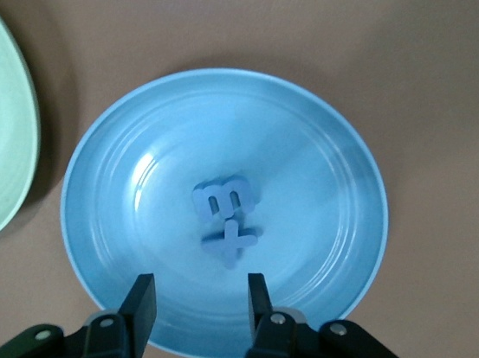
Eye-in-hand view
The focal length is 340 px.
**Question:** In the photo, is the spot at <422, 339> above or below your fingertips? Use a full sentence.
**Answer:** The spot at <422, 339> appears below the fingertips in the photo.

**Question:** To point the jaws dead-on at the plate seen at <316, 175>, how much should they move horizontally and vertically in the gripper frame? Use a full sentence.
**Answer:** To center the plate seen at <316, 175> on the tool axis, the gripper moves 6.9cm to the right and 4.9cm up.

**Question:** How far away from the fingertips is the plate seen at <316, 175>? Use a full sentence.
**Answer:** Measured at the fingertips, my distance to the plate seen at <316, 175> is 9.8cm.

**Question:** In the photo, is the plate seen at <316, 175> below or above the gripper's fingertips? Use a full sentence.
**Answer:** In the photo, the plate seen at <316, 175> is above the gripper's fingertips.

